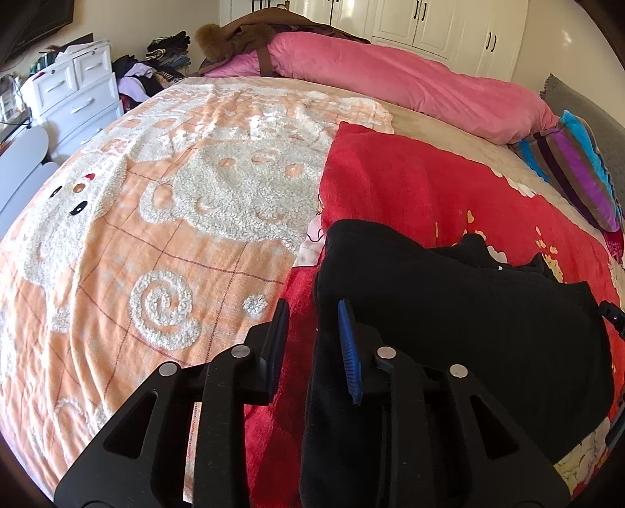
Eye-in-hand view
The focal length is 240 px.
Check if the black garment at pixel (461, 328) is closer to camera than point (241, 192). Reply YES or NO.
YES
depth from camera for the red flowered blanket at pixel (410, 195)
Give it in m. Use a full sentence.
Seen from the camera, the red flowered blanket at pixel (410, 195) lies at a depth of 0.234 metres.
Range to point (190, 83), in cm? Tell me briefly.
Looking through the camera, point (190, 83) is about 58.2 centimetres away.
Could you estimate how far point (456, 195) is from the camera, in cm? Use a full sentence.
The estimated depth of point (456, 195) from the camera is 26.1 centimetres.
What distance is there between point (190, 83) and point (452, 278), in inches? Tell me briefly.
The straight-line distance between point (190, 83) and point (452, 278) is 34.6 inches.
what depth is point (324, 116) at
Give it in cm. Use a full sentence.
In this image, the depth of point (324, 116) is roughly 40.0 centimetres.
